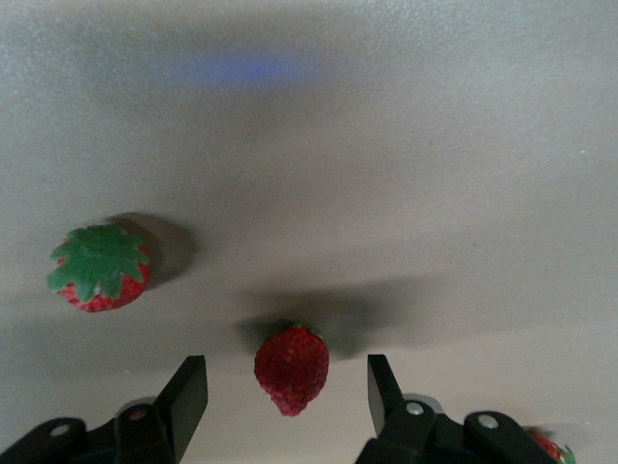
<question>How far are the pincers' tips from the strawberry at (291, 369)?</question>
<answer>about 0.7 in</answer>
